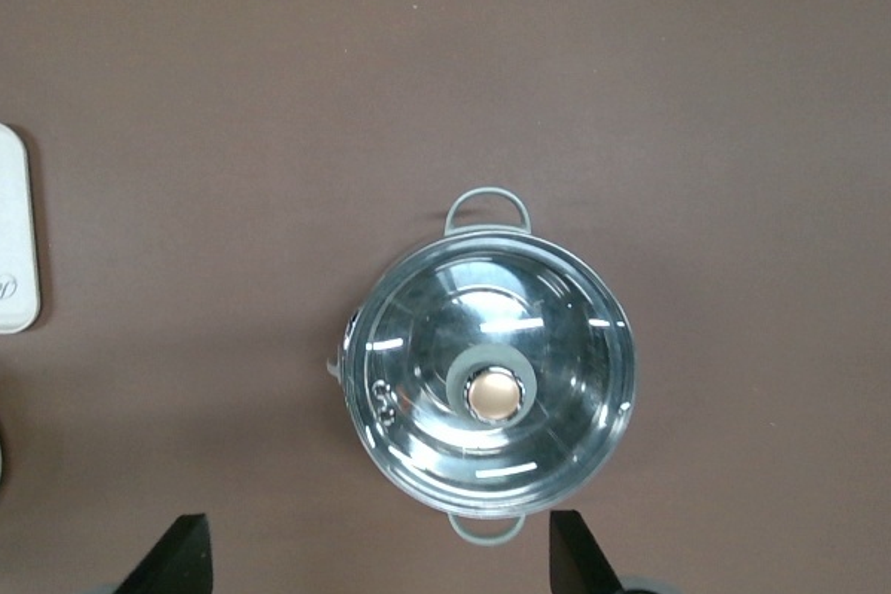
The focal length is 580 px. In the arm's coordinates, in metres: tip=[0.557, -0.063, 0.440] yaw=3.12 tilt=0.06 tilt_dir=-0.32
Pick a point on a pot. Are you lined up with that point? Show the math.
Pot: at (490, 392)
Going straight down, the gripper lands at: (428, 331)
Offset right in the image ≈ 0.051 m
Offset up in the image ≈ -0.025 m
Image right, in the arm's axes = (cos(yaw), sin(yaw)) = (cos(3.12), sin(3.12)) = (-1.000, 0.022)
Image up, in the arm's axes = (-sin(yaw), cos(yaw)) = (-0.022, -1.000)
Move = offset right * image right + offset up * image up = 0.051 * (-1.000, 0.022) + (-0.025) * (-0.022, -1.000) = (-0.050, 0.026) m
Goal = tip + move = (0.557, -0.063) + (-0.050, 0.026) = (0.507, -0.037) m
Distance to move = sqrt((-0.050)^2 + 0.026^2) = 0.056 m
Lined up (within 0.02 m)? 0.056 >= 0.02, so no
